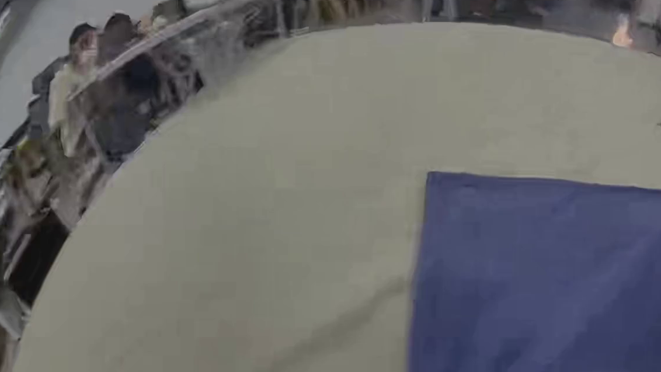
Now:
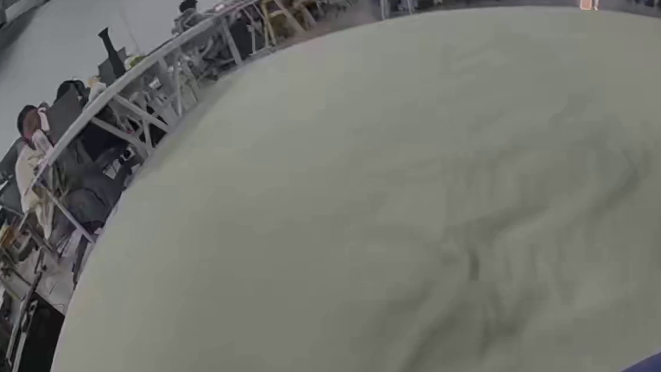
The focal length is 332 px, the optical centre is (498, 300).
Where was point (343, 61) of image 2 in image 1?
[377, 55]
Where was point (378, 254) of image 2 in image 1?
[376, 191]
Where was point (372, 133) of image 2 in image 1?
[390, 113]
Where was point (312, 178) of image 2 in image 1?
[336, 138]
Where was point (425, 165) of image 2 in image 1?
[425, 140]
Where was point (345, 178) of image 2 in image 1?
[363, 141]
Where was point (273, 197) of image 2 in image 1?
[303, 147]
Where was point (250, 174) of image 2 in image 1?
[286, 129]
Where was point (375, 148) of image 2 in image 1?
[390, 124]
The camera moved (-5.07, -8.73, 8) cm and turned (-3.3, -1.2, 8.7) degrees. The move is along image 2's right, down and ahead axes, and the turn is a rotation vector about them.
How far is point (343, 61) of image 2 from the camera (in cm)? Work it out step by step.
Same point in image 1: (377, 55)
Lens distortion: too large to triangulate
Depth by eye: about 58.3 cm
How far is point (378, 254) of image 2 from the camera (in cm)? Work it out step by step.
Same point in image 1: (376, 191)
Lens distortion: too large to triangulate
Depth by eye: about 28.3 cm
